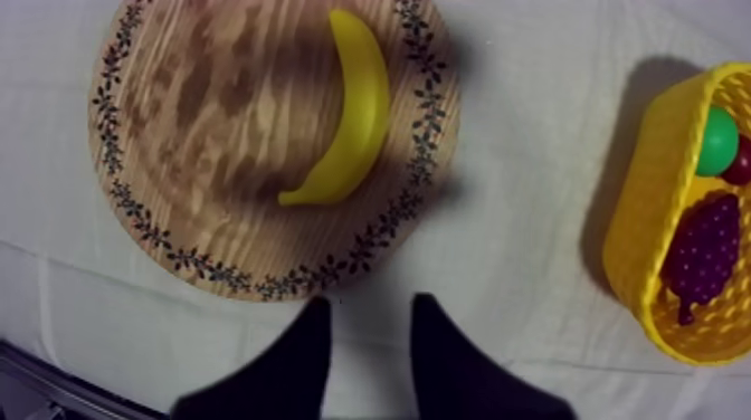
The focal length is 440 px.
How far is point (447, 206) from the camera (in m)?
0.328
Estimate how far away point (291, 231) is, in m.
0.323
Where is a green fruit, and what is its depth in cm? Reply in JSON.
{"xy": [718, 153], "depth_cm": 26.4}
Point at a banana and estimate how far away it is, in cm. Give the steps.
Position in the image: (338, 174)
Edges: (321, 203), (370, 30)
Size in the image = sqrt((370 - 321)^2 + (203 - 30)^2) = 180 px
Real size: about 12.7 cm
Distance = focal length * real size / size in the image = 440 * 12.7 / 180 = 31.0 cm
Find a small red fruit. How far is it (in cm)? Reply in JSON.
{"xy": [737, 175], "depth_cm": 29.3}
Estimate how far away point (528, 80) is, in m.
0.313
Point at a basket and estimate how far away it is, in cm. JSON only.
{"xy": [663, 189], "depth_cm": 24.1}
